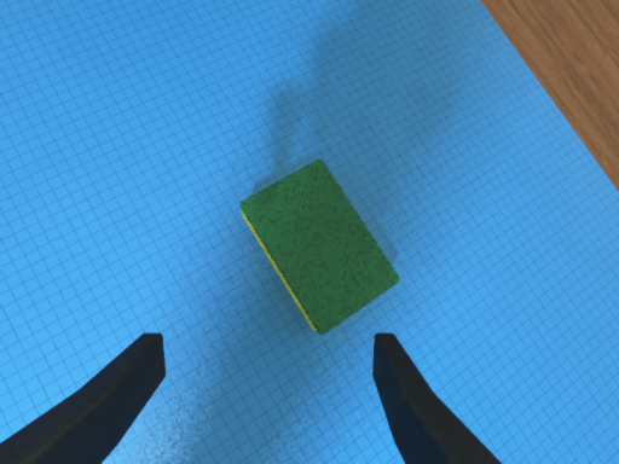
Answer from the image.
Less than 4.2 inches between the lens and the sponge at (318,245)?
No.
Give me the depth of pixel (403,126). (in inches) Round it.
It's 12 inches away.
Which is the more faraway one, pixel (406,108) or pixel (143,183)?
I think pixel (406,108).
